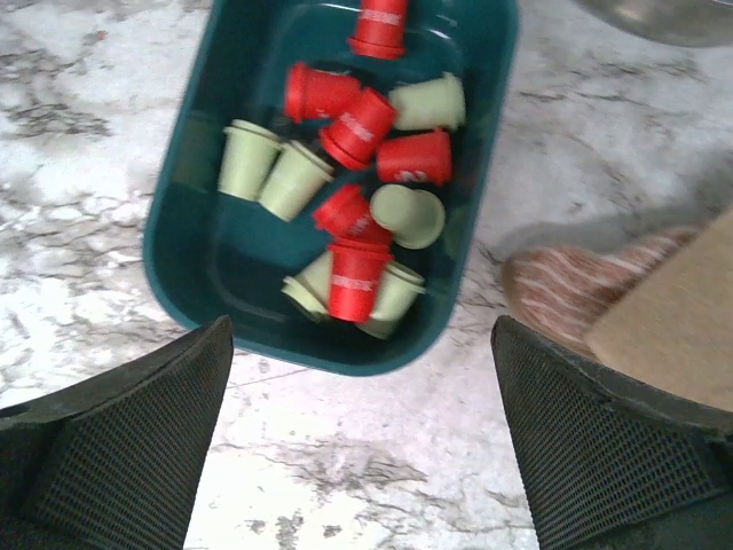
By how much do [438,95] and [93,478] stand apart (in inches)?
10.20

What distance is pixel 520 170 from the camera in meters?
0.302

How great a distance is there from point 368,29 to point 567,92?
14.3 centimetres

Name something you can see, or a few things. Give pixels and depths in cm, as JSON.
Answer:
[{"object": "storage basket", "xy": [183, 235], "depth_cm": 25.8}]

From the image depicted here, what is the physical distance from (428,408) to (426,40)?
0.801 ft

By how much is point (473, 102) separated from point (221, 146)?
0.160m

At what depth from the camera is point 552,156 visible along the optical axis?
303 mm

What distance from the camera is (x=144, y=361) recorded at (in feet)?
0.337

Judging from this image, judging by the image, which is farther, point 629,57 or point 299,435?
point 629,57

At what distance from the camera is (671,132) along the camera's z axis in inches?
12.04

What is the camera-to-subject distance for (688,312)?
9.70 inches

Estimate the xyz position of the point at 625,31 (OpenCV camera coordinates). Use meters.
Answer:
(0.165, -0.158, 0.286)

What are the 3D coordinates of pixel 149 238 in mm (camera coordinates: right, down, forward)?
(-112, -20, 227)

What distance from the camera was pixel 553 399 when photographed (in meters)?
0.100

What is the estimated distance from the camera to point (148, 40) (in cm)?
30.5

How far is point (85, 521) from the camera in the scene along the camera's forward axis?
0.073 m

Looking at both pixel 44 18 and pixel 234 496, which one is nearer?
pixel 234 496

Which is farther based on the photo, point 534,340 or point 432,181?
point 432,181
